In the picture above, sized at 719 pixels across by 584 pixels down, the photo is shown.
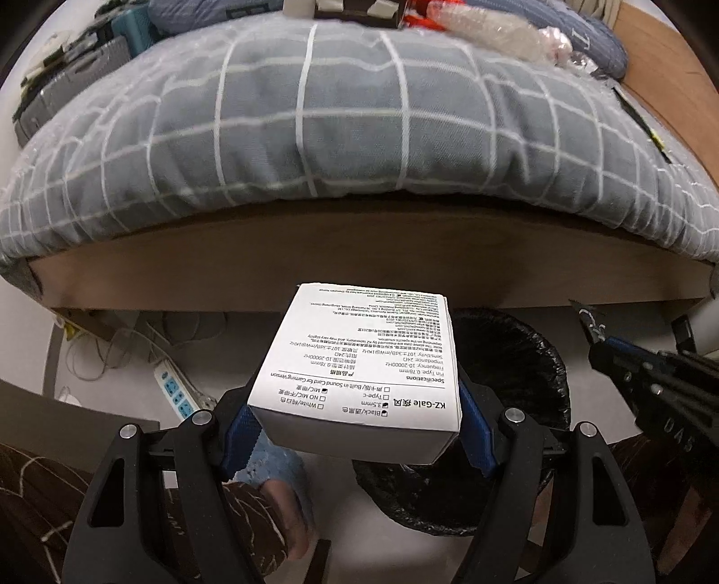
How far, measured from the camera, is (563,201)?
13.4 centimetres

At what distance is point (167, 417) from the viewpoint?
47.4cm

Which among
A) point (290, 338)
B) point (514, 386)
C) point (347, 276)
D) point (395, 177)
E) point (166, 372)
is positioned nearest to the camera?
point (290, 338)

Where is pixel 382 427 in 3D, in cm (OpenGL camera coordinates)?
(0.8, -4.0, -7.7)

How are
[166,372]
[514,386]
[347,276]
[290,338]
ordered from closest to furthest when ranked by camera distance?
[290,338], [347,276], [514,386], [166,372]

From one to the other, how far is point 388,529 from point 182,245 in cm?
58.9

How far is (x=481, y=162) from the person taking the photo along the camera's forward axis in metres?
0.119

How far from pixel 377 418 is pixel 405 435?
1.1 centimetres

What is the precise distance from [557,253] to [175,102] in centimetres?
32.8

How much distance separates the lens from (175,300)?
0.990ft

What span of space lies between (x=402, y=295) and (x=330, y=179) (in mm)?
66

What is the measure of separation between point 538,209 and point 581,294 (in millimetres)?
229

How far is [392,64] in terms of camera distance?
0.343 feet

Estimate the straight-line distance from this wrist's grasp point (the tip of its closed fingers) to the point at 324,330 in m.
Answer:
0.034

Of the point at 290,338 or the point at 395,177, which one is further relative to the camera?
the point at 395,177

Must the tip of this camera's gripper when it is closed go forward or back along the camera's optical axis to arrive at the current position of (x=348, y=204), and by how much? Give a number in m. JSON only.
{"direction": "forward", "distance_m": 0.046}

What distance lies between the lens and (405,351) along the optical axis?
9.8 cm

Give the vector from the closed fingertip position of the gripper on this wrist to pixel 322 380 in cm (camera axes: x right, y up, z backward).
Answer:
(-1.1, 0.6, 4.1)

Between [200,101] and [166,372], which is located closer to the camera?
[200,101]

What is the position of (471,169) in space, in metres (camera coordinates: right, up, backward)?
(0.059, 0.064, -0.122)

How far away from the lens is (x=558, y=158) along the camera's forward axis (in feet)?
0.375

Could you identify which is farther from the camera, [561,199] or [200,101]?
[561,199]

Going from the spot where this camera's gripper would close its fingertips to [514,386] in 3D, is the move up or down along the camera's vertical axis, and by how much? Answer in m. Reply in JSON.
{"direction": "down", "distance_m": 0.103}

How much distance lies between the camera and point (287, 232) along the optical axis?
0.642 feet

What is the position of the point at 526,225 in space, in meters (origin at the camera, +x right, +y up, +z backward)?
(0.134, 0.055, -0.184)

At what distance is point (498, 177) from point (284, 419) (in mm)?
152

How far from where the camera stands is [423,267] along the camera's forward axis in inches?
9.55
